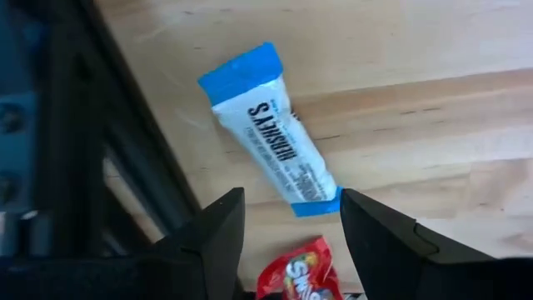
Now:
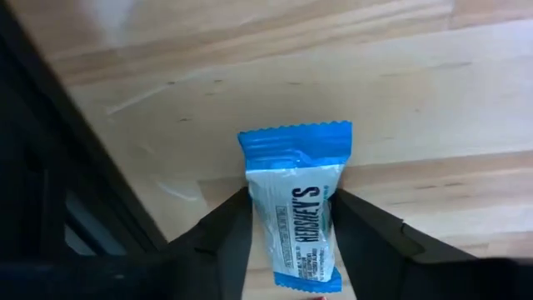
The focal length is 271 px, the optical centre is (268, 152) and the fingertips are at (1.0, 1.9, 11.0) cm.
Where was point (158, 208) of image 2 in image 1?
[178, 139]
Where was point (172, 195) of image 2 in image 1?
[189, 124]
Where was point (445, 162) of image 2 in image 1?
[423, 85]
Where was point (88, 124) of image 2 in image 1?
[125, 58]
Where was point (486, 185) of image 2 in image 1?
[460, 109]
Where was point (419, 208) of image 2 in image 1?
[402, 135]
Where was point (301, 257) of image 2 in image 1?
[296, 178]
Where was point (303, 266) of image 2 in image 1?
[302, 187]
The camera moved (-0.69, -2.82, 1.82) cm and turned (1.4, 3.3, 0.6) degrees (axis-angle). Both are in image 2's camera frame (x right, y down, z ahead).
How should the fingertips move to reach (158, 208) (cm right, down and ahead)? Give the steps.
Same point in image 1: (178, 139)
Lens distortion: small
Corrected for the turn = (178, 139) rotated by (-1.4, -3.3, -0.6) degrees = (160, 146)
Parallax in y = 146 − 208 = -62 px
Pixels from centre = 146 − 152 = -6 px
Depth = (focal length × move down − pixels from centre × move ahead) ÷ parallax = (271 × (-2.82) − (-6) × 1.82) ÷ (-62) = (-764.22 − (-10.92)) ÷ (-62) = -753.3 ÷ (-62) = 12.1 cm
Right of the camera = (x − centre x) × depth ÷ focal length = (158 − 268) × 12.1 ÷ 271 = -4.9 cm
Down from the camera = (y − centre y) × depth ÷ focal length = (208 − 152) × 12.1 ÷ 271 = 2.5 cm
Offset = (right, down, depth) − fingertips = (-4.9, 2.5, 12.1) − (1.0, 1.9, 11.0) = (-5.9, 0.6, 1.1) cm
Between the fingers? no
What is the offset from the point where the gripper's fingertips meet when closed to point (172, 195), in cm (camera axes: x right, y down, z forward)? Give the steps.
Same point in image 1: (189, 124)
Lens distortion: small
Corrected for the turn = (189, 124) rotated by (-1.4, -3.3, -0.6) degrees = (172, 131)
Parallax in y = 131 − 195 = -64 px
Pixels from centre = 131 − 152 = -21 px
Depth = (focal length × move down − pixels from centre × move ahead) ÷ parallax = (271 × (-2.82) − (-21) × 1.82) ÷ (-64) = (-764.22 − (-38.22)) ÷ (-64) = -726 ÷ (-64) = 11.3 cm
Right of the camera = (x − centre x) × depth ÷ focal length = (172 − 268) × 11.3 ÷ 271 = -4.0 cm
Down from the camera = (y − centre y) × depth ÷ focal length = (195 − 152) × 11.3 ÷ 271 = 1.8 cm
Offset = (right, down, depth) − fingertips = (-4.0, 1.8, 11.3) − (1.0, 1.9, 11.0) = (-5.0, -0.1, 0.3) cm
Between the fingers? no
